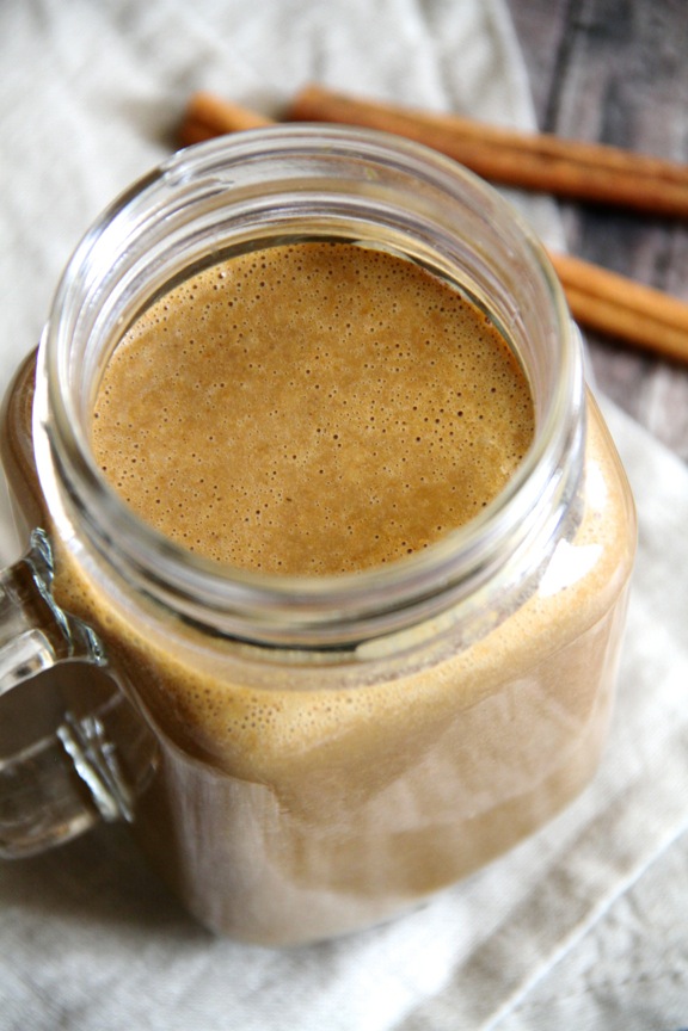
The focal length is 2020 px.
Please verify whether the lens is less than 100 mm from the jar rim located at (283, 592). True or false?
false
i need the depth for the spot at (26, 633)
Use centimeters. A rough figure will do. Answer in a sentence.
The camera sees the spot at (26, 633) at a depth of 28 cm.
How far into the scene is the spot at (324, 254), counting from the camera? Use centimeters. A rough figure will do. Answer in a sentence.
The spot at (324, 254) has a depth from the camera of 30 cm.
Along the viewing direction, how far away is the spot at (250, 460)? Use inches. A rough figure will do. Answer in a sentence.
From the lens, the spot at (250, 460) is about 11 in away.
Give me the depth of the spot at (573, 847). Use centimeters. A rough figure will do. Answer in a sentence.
The distance from the camera to the spot at (573, 847) is 35 cm.
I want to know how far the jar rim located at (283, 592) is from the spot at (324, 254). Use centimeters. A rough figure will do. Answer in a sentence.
The segment joining the jar rim located at (283, 592) and the spot at (324, 254) has a length of 7 cm.
